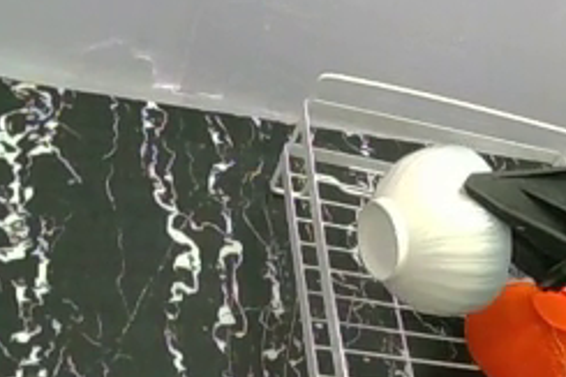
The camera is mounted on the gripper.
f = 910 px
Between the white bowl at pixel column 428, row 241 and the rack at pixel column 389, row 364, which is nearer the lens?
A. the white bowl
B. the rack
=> A. the white bowl
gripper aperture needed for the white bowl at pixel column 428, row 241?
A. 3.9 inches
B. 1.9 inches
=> A. 3.9 inches
